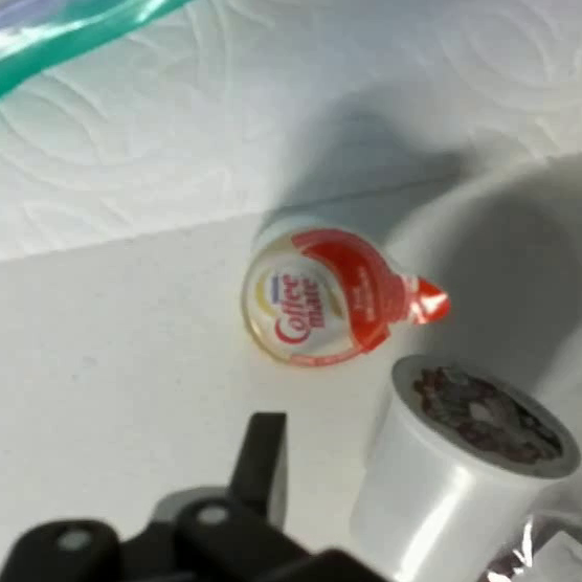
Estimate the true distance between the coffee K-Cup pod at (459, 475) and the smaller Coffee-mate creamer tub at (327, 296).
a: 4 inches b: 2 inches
b: 2 inches

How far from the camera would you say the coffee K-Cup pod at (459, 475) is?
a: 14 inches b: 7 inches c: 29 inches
b: 7 inches

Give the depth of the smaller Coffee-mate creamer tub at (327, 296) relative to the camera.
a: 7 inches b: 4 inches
a: 7 inches

